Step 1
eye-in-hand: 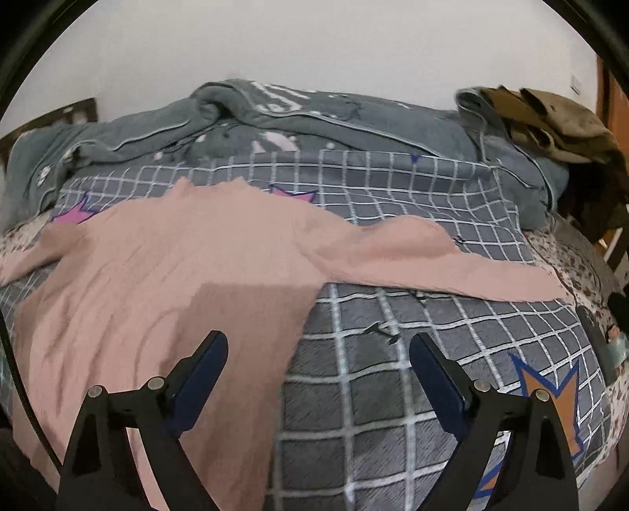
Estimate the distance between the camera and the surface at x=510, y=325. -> 18.3 centimeters.
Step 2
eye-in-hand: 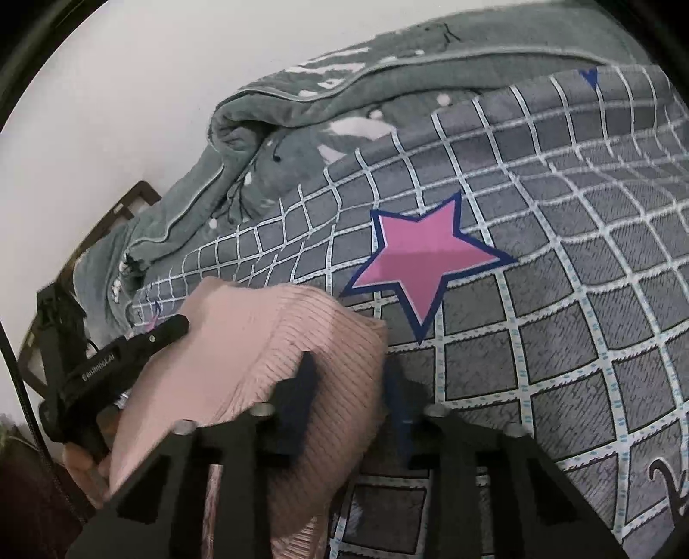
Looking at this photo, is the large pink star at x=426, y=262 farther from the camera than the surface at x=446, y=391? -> Yes.
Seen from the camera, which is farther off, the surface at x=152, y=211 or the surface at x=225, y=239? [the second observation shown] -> The surface at x=152, y=211.
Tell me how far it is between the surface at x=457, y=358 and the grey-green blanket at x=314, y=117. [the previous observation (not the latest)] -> 47.0 centimeters.
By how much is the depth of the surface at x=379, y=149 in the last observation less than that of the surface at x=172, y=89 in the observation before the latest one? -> 38.1 centimeters.
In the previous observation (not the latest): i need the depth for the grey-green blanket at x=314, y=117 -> 42.0 centimeters.
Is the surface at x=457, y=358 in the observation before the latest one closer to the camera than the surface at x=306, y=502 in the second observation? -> No.
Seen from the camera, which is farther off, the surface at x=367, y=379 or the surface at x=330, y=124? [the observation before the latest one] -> The surface at x=330, y=124.
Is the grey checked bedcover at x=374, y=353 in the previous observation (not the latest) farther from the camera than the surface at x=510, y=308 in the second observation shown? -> Yes.
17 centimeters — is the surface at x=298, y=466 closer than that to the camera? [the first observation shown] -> Yes.
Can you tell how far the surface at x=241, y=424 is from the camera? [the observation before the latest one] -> 11.7 centimeters.
